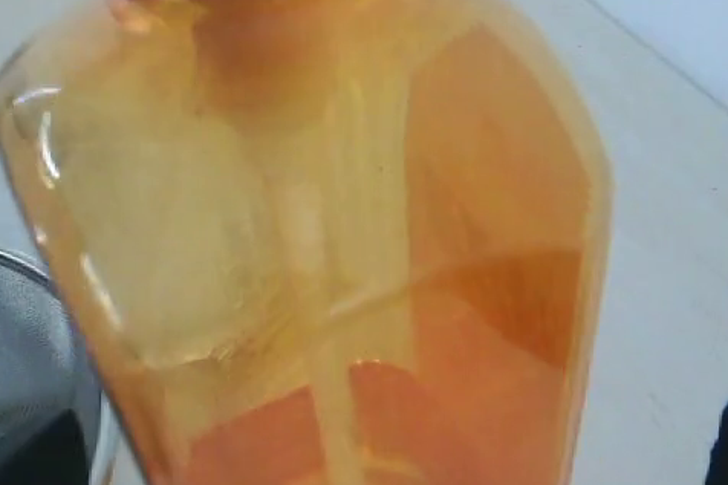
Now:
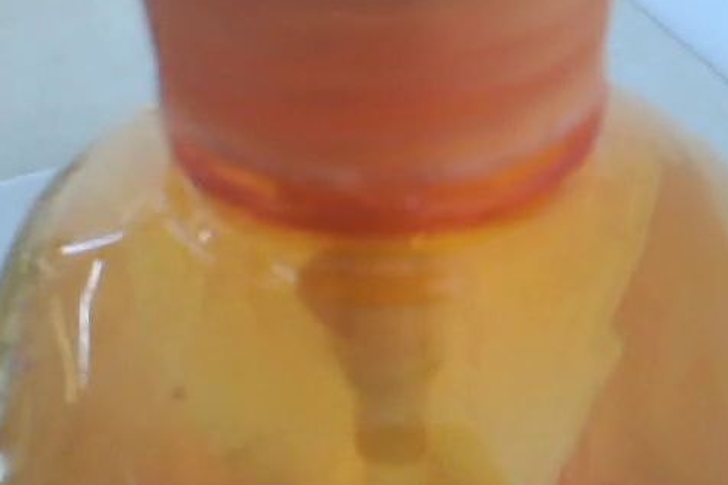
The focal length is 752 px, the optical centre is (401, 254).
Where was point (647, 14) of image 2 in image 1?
[616, 26]
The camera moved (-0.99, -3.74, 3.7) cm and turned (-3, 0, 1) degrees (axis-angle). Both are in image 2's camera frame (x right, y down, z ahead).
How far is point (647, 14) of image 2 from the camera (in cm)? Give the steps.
Match in image 1: (616, 26)
Lens distortion: small
Corrected for the turn = (616, 26) rotated by (3, 0, -1) degrees = (615, -22)
Parallax in y = -22 - 14 = -36 px
Pixels from centre = -22 - 254 = -276 px
Depth = (focal length * move down - pixels from centre * move ahead) / parallax = (752 * (-3.74) - (-276) * 3.7) / (-36) = (-2812.48 - (-1021.2)) / (-36) = -1791.28 / (-36) = 49.8 cm
